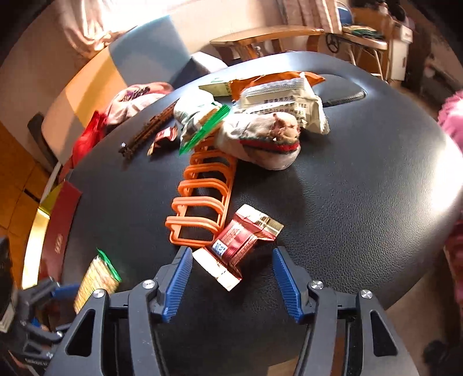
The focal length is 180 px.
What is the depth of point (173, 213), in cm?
18.6
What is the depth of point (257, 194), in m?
0.166
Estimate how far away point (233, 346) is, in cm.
10.4
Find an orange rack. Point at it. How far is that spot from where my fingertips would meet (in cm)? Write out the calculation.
Where the fingertips would meet: at (232, 251), depth: about 12.9 cm
Orange rack: at (205, 150), depth: about 18.1 cm
Forward = object depth - fingertip depth = 18.1 - 12.9 = 5.2 cm
Right of the fingertips: about -2.8 cm
Down from the fingertips: about -9.1 cm
Straight-line distance = sqrt(forward^2 + right^2 + down^2) = sqrt(5.2^2 + (-2.8)^2 + (-9.1)^2) = 10.8 cm
